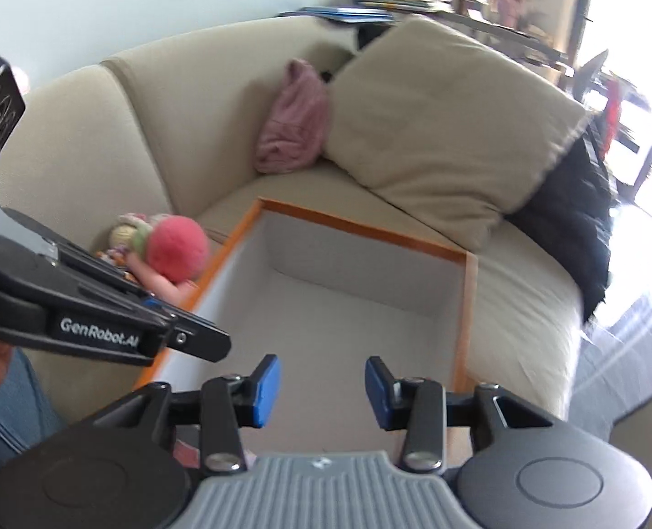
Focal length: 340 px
From where the picture was taken, the spot at pixel column 294, row 473 is about 52 millimetres away.
From the viewpoint of this photo, the spot at pixel column 179, row 191 is 482 millimetres away.
The range from the camera to the spot at pixel column 198, row 140 is 478 millimetres.
